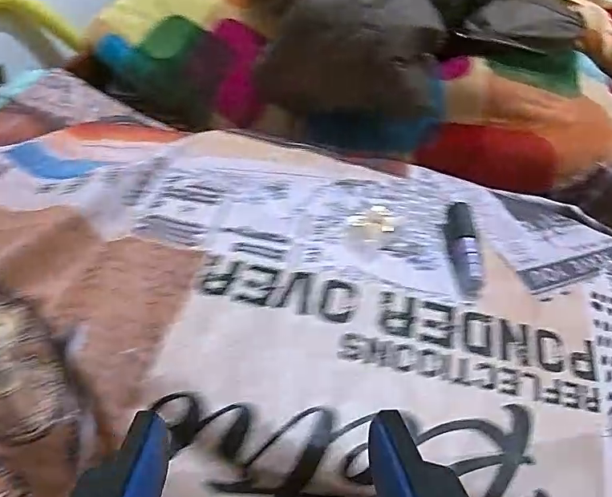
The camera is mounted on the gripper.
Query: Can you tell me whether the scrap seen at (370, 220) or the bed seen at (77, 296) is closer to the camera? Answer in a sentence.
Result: For the scrap seen at (370, 220) versus the bed seen at (77, 296), closer to the camera is the bed.
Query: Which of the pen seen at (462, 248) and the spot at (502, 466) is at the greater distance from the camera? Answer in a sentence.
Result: Of the two, the pen seen at (462, 248) and the spot at (502, 466), the farther is the pen seen at (462, 248).
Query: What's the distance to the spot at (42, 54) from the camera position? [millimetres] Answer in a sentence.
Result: From the lens, the spot at (42, 54) is about 1258 mm away.
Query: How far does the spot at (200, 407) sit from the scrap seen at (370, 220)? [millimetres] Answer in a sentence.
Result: The distance separating the scrap seen at (370, 220) and the spot at (200, 407) is roughly 226 mm.
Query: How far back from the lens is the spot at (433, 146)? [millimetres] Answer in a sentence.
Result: In this image, the depth of the spot at (433, 146) is roughly 578 mm.
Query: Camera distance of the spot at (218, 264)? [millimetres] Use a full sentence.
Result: The distance from the camera to the spot at (218, 264) comes out to 388 mm.
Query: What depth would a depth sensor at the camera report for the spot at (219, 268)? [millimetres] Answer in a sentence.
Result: The estimated depth of the spot at (219, 268) from the camera is 384 mm.
